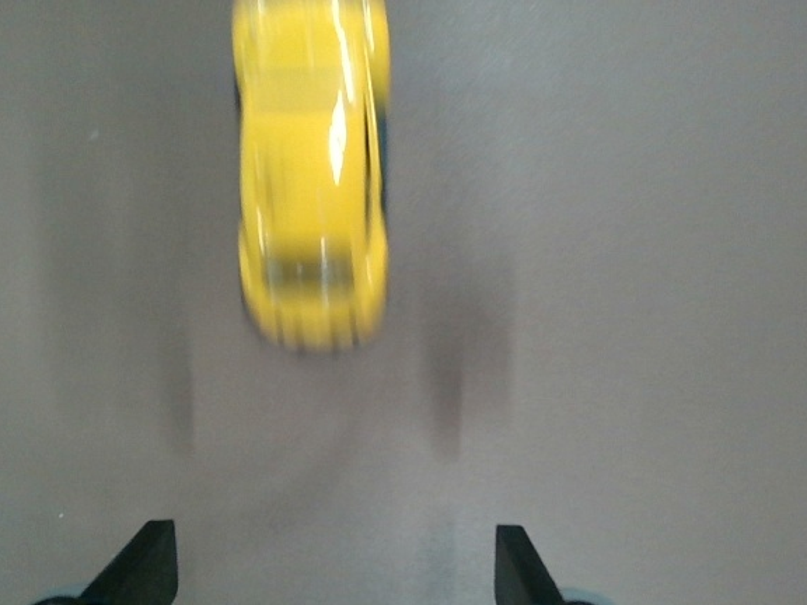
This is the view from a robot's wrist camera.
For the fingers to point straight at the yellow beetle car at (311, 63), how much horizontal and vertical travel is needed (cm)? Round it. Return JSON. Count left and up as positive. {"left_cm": 1, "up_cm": 13}
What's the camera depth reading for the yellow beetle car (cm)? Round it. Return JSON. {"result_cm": 14}
